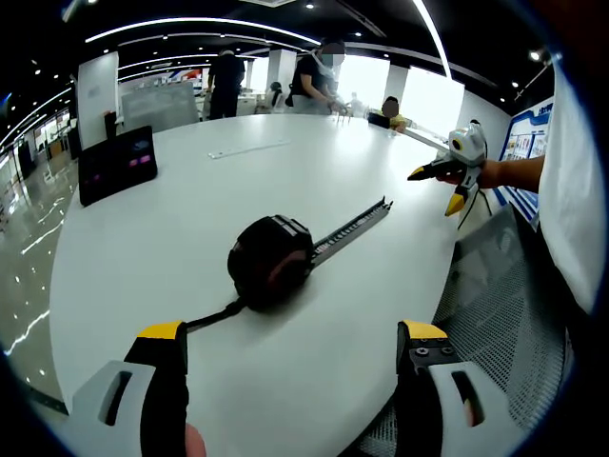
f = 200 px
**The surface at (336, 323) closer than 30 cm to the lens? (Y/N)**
Y

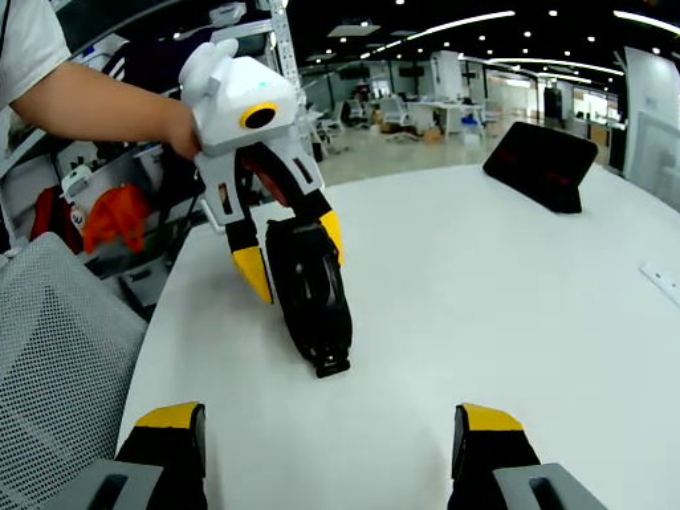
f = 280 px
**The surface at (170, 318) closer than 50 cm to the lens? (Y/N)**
Y

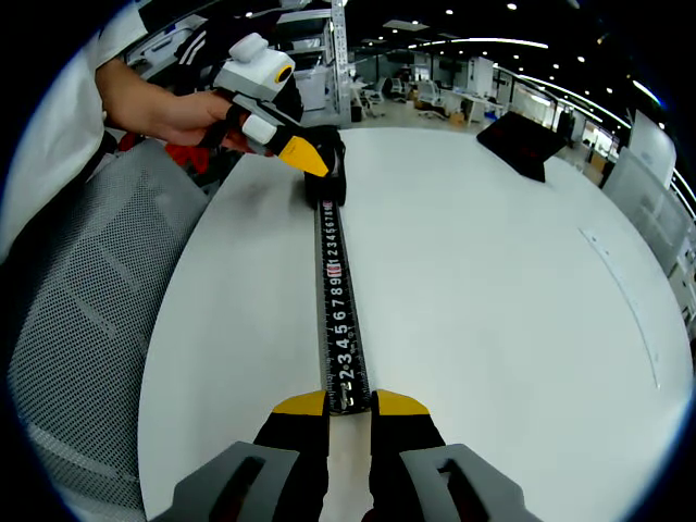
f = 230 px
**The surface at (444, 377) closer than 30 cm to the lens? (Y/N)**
Y

